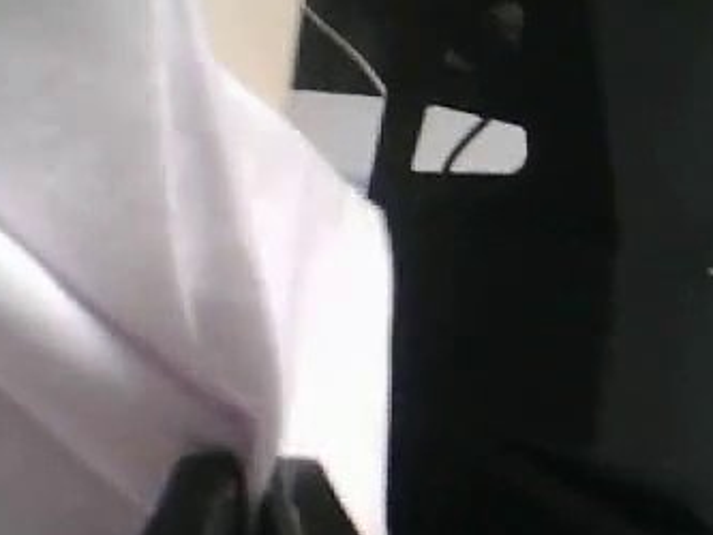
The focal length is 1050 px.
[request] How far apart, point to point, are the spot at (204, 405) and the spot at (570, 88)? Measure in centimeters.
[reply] 25.9 cm
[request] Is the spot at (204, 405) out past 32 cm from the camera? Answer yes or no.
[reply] No
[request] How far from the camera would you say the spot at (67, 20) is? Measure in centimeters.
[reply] 13.4 cm
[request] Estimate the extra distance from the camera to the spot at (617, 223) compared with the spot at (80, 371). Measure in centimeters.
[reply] 25.8 cm
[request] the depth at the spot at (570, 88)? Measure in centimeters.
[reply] 36.2 cm
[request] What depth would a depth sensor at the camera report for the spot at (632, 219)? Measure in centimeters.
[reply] 39.0 cm
